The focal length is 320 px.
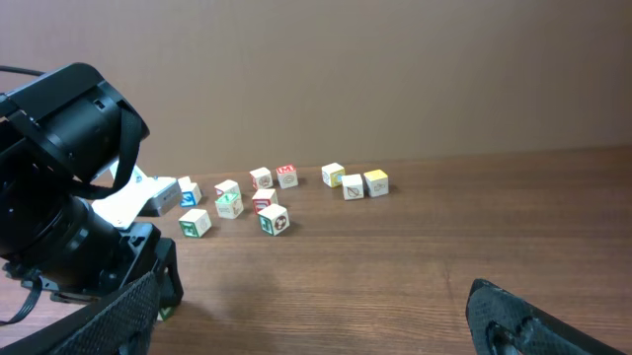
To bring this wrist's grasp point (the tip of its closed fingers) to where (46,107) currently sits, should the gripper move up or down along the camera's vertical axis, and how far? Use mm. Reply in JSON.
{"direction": "up", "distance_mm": 77}

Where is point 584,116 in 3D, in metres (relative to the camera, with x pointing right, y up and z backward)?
(0.466, 0.103, -0.545)

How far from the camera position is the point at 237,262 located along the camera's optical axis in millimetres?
403

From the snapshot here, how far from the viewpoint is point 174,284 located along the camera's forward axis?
1.020 ft

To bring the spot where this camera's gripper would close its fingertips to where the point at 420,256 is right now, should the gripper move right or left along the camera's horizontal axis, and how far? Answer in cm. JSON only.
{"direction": "right", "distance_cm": 12.4}

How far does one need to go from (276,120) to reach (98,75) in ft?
1.352

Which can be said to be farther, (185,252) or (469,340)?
(185,252)

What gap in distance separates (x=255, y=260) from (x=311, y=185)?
0.201 metres

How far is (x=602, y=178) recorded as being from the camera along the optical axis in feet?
1.526

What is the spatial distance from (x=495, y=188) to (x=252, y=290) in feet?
1.250

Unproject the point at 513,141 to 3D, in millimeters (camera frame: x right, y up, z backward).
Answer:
(366, 64, -580)

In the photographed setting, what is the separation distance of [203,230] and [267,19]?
0.360m

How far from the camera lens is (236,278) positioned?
1.236 feet

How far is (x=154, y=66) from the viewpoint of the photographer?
1.961 ft

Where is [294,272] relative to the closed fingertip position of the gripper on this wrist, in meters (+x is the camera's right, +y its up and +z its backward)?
(-0.021, -0.078, -0.279)

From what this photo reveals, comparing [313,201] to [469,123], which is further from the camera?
[469,123]

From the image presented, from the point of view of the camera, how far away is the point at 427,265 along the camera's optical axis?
13.98 inches

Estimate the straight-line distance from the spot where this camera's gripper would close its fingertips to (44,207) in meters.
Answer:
0.208

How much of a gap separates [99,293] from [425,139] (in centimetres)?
54.0

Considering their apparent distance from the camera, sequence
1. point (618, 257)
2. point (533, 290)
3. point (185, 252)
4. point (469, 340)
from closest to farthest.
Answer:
point (469, 340) < point (533, 290) < point (618, 257) < point (185, 252)

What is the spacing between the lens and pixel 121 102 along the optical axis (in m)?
0.221

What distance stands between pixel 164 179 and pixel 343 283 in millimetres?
214

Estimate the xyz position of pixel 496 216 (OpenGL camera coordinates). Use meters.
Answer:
(0.241, -0.053, -0.418)

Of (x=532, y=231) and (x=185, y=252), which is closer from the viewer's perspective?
(x=532, y=231)

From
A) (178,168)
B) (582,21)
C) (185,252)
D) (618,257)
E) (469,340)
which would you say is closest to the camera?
(469,340)

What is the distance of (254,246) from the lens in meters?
0.431

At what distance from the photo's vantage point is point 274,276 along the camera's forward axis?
37.2cm
